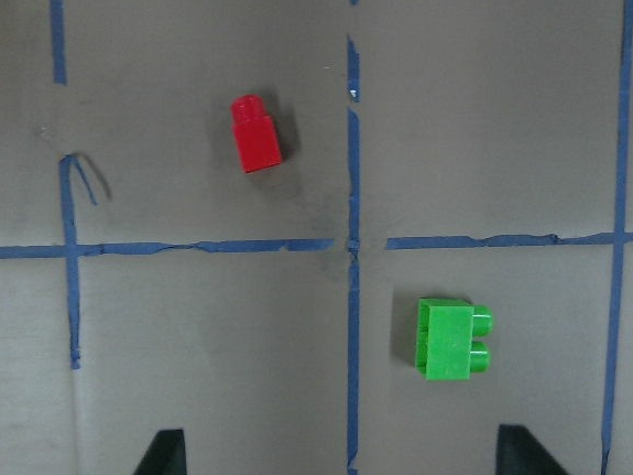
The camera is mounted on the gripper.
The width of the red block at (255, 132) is 3.1 centimetres.
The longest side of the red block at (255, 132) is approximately 5.8 centimetres.
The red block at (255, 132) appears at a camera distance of 39.5 centimetres.
